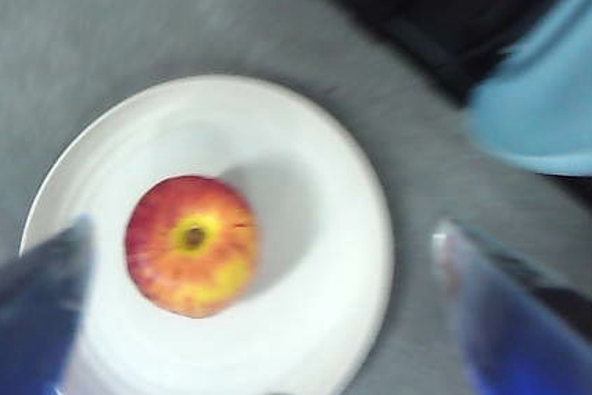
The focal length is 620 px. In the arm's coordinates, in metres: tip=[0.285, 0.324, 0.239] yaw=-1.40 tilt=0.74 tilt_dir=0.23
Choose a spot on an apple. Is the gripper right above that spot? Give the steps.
Apple: pixel (193, 244)
Spot straight below the gripper: (286, 313)
Offset right in the picture ≈ -0.043 m
Offset up in the picture ≈ 0.027 m
Picture right, in the arm's axes = (cos(yaw), sin(yaw)) = (cos(-1.40), sin(-1.40)) = (0.170, -0.985)
Picture up, in the arm's axes = (-sin(yaw), cos(yaw)) = (0.985, 0.170)
Move = offset right · picture right + offset up · picture up = -0.043 · (0.170, -0.985) + 0.027 · (0.985, 0.170) = (0.019, 0.047) m
Goal = tip + move = (0.285, 0.324) + (0.019, 0.047) = (0.304, 0.371) m
Distance to move = √(0.019² + 0.047²) = 0.051 m
Lined up (within 0.02 m)? 0.051 ≥ 0.02, so no
